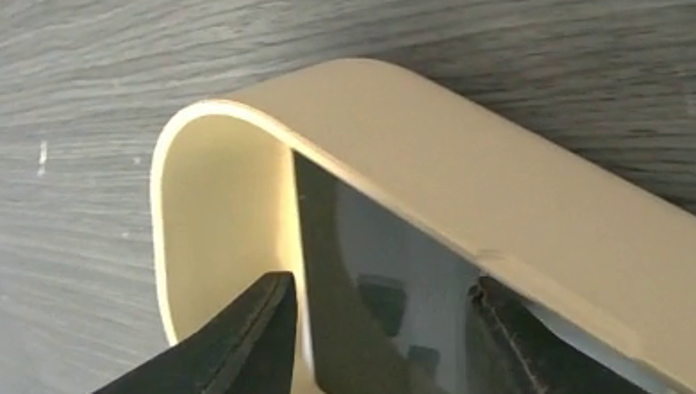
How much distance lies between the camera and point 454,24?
15.0 cm

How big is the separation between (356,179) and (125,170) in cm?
17.1

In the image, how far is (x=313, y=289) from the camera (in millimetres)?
194

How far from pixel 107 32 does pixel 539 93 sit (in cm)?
15.8

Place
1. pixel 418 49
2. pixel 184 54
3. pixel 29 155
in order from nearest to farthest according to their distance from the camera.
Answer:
pixel 418 49 < pixel 184 54 < pixel 29 155

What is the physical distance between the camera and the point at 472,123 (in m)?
0.142

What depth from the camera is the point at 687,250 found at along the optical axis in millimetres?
117

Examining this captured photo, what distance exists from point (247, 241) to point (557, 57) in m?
0.090

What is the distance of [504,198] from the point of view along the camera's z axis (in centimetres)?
12.4

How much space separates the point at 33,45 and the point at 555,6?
8.76 inches

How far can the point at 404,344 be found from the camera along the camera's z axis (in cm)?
17.7

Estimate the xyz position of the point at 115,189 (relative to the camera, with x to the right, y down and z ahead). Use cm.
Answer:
(-8.5, -0.3, 28.9)

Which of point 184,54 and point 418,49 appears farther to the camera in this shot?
point 184,54

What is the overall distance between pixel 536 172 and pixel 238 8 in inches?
3.89

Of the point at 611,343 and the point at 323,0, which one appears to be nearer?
the point at 611,343

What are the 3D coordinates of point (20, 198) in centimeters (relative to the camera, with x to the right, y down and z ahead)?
(-15.2, 0.1, 36.8)

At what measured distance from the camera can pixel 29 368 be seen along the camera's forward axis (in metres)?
0.476

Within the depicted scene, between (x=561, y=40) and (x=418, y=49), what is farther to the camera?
(x=418, y=49)

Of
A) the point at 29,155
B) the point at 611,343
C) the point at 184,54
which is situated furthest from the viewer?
the point at 29,155

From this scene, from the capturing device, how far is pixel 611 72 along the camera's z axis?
0.130m

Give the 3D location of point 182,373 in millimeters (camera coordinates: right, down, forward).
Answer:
(-20, 22, 96)

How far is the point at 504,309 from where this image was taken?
12.0 cm

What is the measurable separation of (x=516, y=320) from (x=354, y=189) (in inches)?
2.59
